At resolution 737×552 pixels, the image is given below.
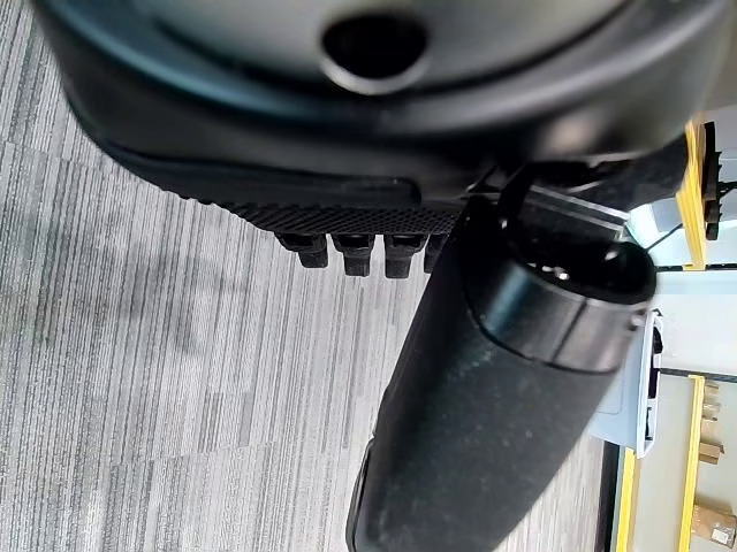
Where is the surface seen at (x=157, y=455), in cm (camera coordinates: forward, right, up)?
(55.5, -36.1, -26.4)

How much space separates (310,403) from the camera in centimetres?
75.5

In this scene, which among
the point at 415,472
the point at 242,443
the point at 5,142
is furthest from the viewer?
the point at 242,443

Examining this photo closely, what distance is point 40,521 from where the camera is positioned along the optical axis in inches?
17.97

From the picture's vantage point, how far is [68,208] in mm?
467

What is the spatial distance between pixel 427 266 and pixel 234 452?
64.3 centimetres

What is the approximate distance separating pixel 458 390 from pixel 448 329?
1.2cm

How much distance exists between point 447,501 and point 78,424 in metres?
0.616

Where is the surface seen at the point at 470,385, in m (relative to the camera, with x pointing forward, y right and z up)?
(0.066, 0.016, -0.018)

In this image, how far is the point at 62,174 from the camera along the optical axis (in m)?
0.461

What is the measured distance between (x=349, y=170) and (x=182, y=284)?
23.69 inches

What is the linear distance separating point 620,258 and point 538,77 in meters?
0.039

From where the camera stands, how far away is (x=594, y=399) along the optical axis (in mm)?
67

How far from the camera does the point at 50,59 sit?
0.448 metres

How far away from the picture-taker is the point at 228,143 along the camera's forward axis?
5.4 centimetres

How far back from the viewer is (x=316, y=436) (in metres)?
0.770

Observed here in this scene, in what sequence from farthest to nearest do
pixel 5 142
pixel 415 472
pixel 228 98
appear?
pixel 5 142 > pixel 415 472 > pixel 228 98

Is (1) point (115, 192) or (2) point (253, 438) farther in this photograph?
(2) point (253, 438)

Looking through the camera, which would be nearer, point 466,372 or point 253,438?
point 466,372

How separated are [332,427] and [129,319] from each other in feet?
1.529

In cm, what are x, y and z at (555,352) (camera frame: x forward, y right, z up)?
(6.1, 3.0, -1.1)

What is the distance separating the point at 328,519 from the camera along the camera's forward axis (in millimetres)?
807

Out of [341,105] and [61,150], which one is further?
[61,150]
